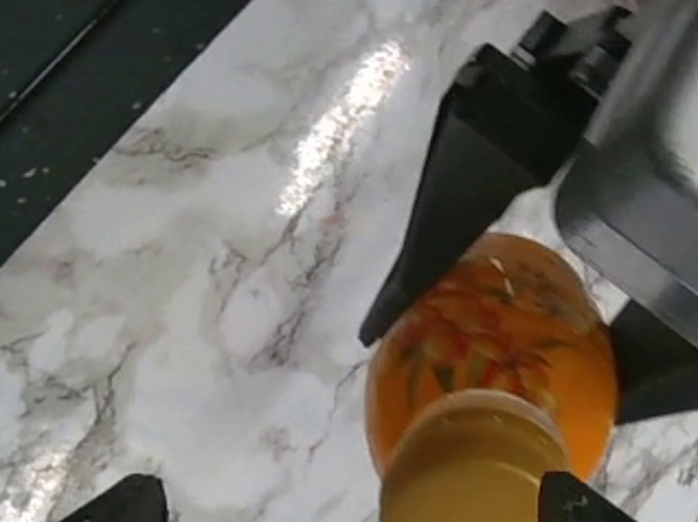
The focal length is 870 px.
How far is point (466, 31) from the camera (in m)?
0.417
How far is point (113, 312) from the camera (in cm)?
36.9
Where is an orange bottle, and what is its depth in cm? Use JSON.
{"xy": [492, 382], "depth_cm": 19.0}
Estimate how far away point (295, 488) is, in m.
0.413
